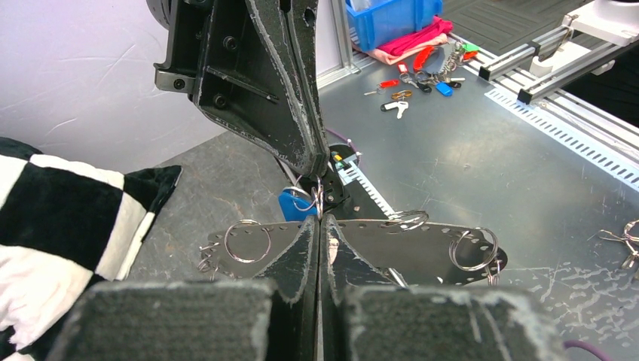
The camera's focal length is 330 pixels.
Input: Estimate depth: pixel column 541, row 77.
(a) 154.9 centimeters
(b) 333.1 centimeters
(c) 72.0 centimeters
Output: c
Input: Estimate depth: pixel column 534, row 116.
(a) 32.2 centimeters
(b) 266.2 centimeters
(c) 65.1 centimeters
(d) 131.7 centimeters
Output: c
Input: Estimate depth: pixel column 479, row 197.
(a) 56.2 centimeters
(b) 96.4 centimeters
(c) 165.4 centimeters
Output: a
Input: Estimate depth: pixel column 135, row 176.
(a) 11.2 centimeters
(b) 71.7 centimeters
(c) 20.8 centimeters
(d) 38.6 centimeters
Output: b
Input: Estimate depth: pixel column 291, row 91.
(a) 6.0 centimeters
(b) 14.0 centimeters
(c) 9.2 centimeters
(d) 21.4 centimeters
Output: b
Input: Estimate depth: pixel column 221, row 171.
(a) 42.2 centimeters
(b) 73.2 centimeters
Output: b
